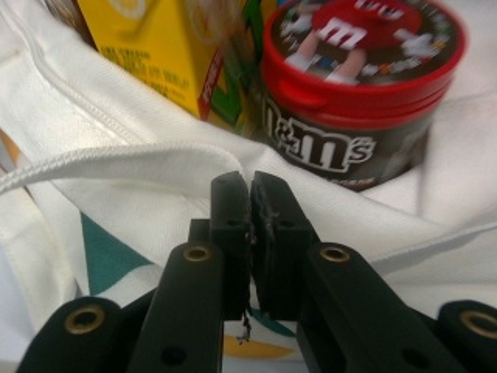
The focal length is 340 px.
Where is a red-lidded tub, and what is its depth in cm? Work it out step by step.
Position in the image: (362, 56)
Opposite edges: (266, 95), (443, 95)
Span in pixels = 443 - 266 = 177 px
True span ~ 5.5 cm
Depth = focal length * true span / span in pixels = 340 * 5.5 / 177 = 10.6 cm
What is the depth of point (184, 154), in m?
0.087
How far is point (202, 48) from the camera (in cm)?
10.5
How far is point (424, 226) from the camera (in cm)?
9.0
